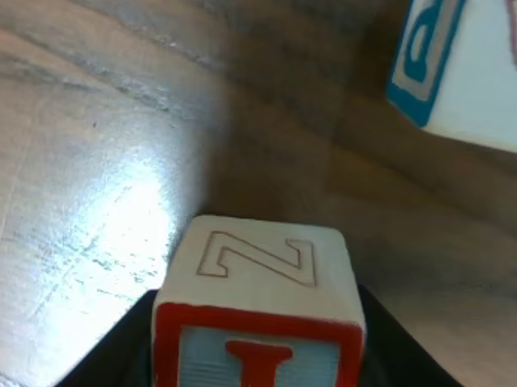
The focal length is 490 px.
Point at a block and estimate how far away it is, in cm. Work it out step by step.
Position in the image: (257, 313)
Endpoints: (154, 316), (362, 316)
Apparent size = 362 - 154 = 208 px
True size ≈ 3.0 cm
Distance = focal length * true size / apparent size = 490 * 3.0 / 208 = 7.1 cm
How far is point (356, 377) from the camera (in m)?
0.070
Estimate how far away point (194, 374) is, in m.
0.072
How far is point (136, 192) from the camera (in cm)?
9.7
